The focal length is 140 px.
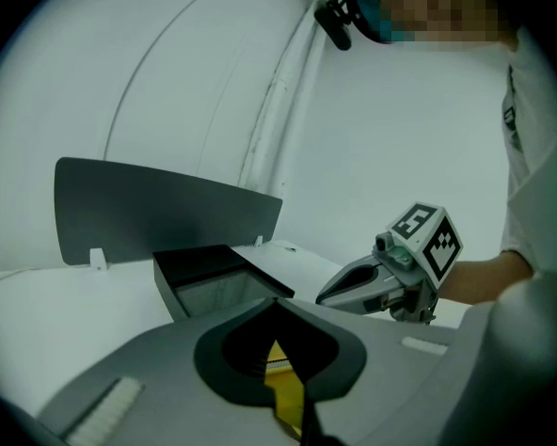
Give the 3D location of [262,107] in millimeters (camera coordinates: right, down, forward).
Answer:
(-70, -545, 565)

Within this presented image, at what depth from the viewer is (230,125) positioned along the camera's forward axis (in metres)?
0.499

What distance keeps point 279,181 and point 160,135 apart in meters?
0.567

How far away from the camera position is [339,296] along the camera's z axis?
152 millimetres

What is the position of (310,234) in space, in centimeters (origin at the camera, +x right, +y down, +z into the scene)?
(19.7, 7.3, 87.4)

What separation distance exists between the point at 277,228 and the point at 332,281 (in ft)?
2.605

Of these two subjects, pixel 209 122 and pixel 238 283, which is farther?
pixel 209 122

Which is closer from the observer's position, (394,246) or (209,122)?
(394,246)

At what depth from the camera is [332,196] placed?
80.2 centimetres

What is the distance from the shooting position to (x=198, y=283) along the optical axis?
9.23 inches

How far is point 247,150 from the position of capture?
23.95 inches

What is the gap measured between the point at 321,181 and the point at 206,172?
0.634m

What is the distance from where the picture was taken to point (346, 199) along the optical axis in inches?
30.13

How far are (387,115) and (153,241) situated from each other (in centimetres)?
125.6

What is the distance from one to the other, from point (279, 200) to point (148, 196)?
21.59 inches

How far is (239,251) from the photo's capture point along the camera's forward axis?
22.47 inches

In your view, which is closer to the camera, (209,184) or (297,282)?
(209,184)

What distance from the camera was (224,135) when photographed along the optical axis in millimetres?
493

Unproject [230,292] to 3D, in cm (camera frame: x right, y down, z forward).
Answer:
(-9.3, 13.2, 24.6)

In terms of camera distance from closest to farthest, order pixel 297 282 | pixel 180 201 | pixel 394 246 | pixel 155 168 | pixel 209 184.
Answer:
pixel 394 246 → pixel 155 168 → pixel 180 201 → pixel 209 184 → pixel 297 282

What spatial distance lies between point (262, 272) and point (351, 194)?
68.2 centimetres

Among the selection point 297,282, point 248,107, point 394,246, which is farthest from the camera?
point 248,107

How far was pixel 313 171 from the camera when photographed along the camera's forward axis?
0.850 metres
